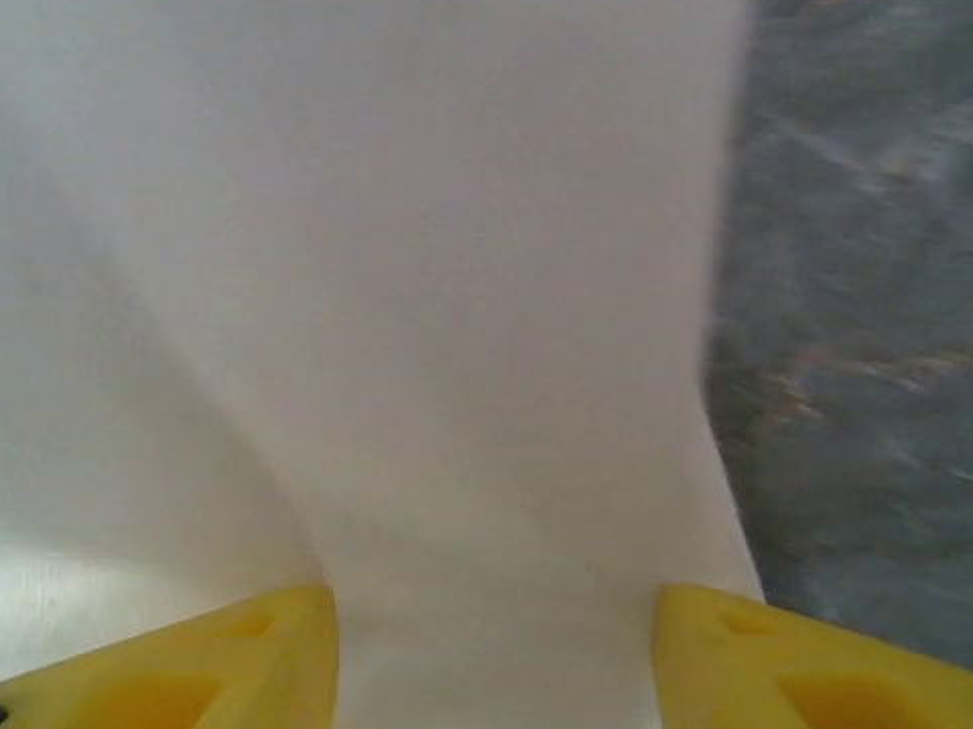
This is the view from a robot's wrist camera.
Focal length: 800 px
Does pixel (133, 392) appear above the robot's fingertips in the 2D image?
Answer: yes
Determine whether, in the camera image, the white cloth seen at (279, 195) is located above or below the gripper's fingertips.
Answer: above
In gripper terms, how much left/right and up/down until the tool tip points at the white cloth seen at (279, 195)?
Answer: left: 1.1 inches and up: 1.7 inches
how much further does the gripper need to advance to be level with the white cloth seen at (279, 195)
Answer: 1.0 inches
